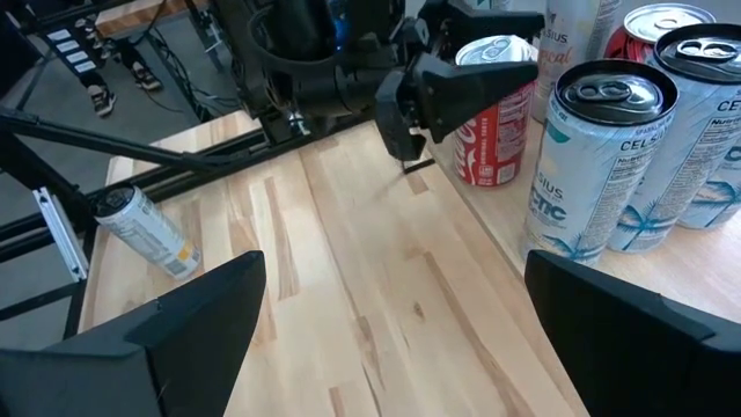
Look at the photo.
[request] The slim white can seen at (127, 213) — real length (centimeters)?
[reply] 15.3 cm.
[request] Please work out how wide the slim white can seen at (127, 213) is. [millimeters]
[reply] 57 mm.
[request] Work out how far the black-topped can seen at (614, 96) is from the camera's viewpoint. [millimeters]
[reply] 184 mm.
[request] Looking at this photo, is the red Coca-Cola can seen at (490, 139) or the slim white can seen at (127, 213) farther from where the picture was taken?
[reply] The slim white can.
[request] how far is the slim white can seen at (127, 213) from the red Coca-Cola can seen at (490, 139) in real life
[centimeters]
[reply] 40.9 cm.
